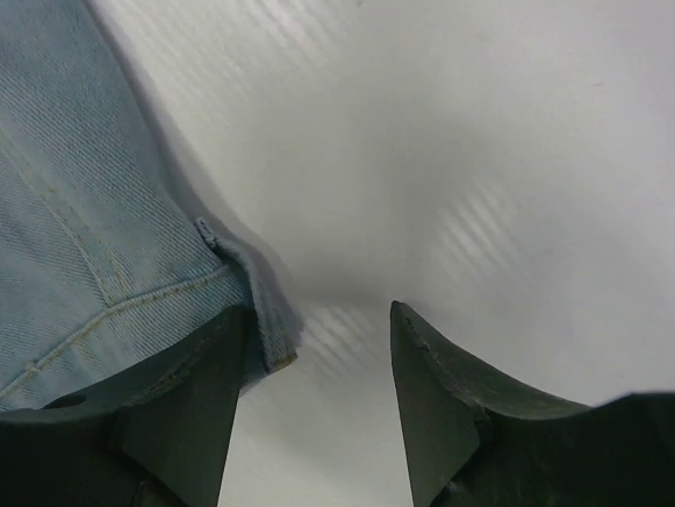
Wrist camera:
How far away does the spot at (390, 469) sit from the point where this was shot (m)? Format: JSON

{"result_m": 0.186}

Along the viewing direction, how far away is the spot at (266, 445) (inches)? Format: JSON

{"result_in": 7.3}

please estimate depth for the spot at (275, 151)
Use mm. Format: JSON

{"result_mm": 148}

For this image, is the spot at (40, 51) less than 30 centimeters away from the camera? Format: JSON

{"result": true}

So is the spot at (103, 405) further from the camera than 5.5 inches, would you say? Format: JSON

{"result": false}

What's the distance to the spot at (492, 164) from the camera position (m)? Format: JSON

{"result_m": 0.145}

